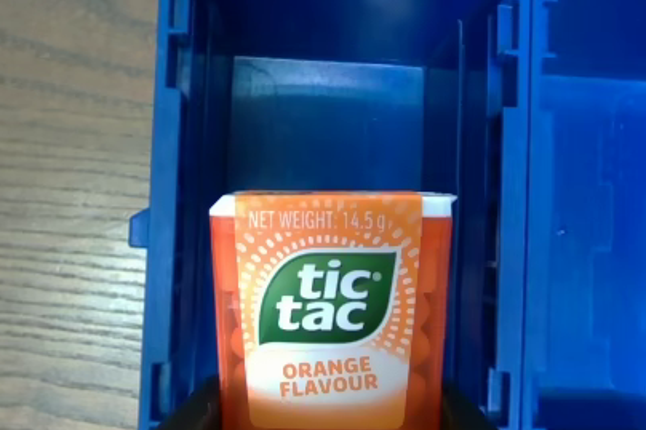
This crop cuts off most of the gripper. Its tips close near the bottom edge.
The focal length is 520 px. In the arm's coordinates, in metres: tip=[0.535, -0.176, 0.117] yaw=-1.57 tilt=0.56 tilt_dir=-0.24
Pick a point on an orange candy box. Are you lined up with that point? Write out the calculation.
Orange candy box: at (331, 347)
Spot straight below the gripper: (321, 410)
Offset right in the picture ≈ -0.001 m
Offset up in the picture ≈ 0.014 m
Picture right, in the arm's axes = (cos(yaw), sin(yaw)) = (cos(-1.57), sin(-1.57)) = (0.001, -1.000)
Picture up, in the arm's axes = (-sin(yaw), cos(yaw)) = (1.000, 0.001)
Move = offset right × picture right + offset up × picture up = -0.001 × (0.001, -1.000) + 0.014 × (1.000, 0.001) = (0.014, 0.001) m
Goal = tip + move = (0.535, -0.176) + (0.014, 0.001) = (0.549, -0.175) m
Length of the move = √(0.014² + 0.001²) = 0.014 m
Lined up (within 0.02 m)? 0.014 < 0.02, so yes
